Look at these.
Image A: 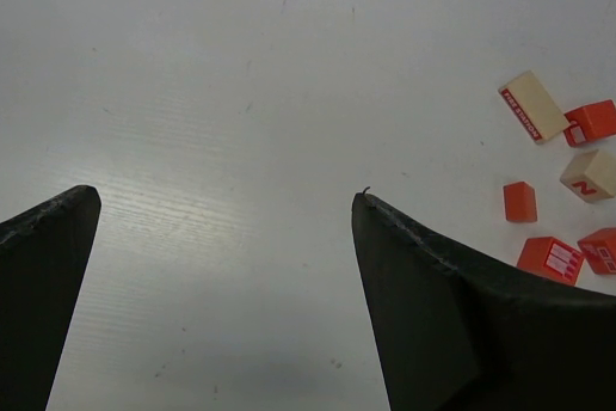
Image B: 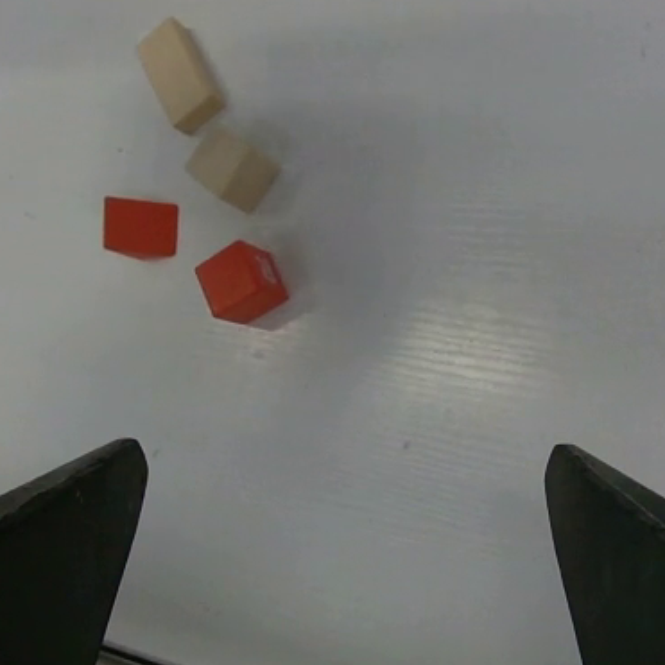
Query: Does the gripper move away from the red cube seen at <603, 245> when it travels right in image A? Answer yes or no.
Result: No
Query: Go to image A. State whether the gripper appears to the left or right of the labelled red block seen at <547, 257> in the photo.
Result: Left
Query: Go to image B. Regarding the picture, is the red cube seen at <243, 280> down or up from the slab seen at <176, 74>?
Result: Down
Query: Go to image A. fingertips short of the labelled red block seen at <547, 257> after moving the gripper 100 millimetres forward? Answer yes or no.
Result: No
